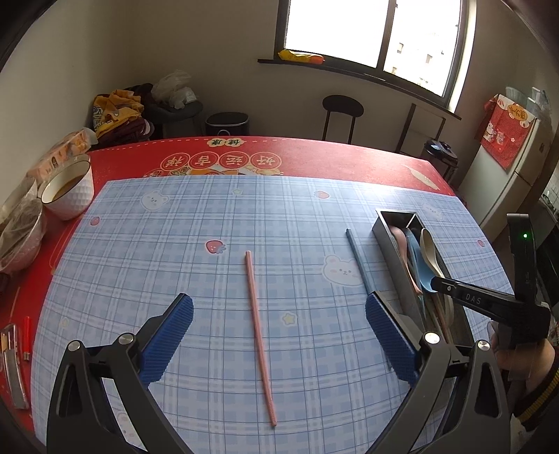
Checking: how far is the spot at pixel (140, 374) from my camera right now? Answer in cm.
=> 5.2 centimeters
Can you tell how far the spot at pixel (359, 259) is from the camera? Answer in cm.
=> 30.0 centimeters
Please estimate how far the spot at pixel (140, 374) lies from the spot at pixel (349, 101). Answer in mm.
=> 1326 millimeters
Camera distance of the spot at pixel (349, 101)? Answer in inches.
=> 39.8 inches
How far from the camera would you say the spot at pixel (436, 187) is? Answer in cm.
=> 50.3 centimeters
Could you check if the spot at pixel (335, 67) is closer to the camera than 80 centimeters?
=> no
